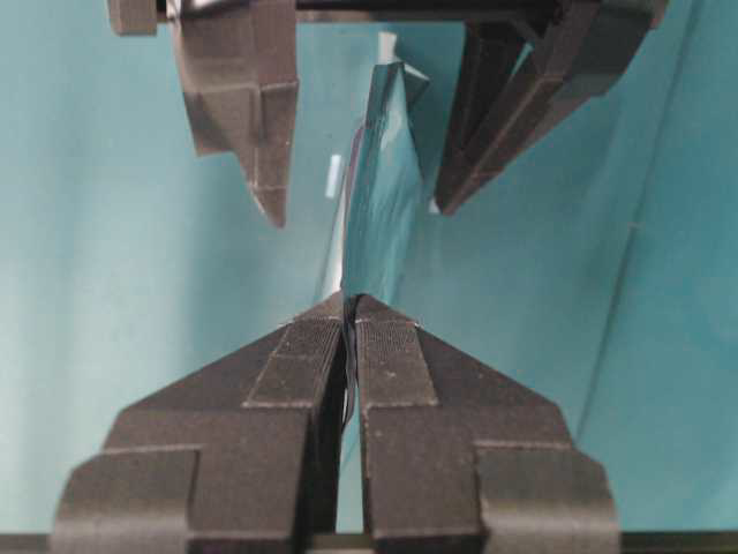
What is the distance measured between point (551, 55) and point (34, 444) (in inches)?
10.92

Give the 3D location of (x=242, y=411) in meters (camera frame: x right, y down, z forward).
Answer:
(-0.015, 0.015, 0.090)

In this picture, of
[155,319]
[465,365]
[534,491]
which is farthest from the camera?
[155,319]

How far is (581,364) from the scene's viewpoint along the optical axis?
34.5 centimetres

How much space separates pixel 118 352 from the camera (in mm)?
320

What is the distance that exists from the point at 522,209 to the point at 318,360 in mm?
222

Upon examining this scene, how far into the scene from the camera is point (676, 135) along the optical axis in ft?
1.019

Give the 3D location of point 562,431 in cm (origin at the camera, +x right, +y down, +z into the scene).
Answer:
(2.2, 1.6, 8.2)

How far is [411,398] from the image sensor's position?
9.4 cm

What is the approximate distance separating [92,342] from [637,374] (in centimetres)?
24.5

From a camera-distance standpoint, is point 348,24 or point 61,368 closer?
point 348,24

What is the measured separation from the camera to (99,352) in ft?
1.048

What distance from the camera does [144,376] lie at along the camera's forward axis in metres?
0.326

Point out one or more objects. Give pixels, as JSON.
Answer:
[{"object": "foil", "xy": [376, 185]}]

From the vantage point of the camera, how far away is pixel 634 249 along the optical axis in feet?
1.074

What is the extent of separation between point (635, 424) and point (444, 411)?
0.301m

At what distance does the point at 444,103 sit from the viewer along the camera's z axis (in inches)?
11.64

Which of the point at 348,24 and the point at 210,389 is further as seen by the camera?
the point at 348,24
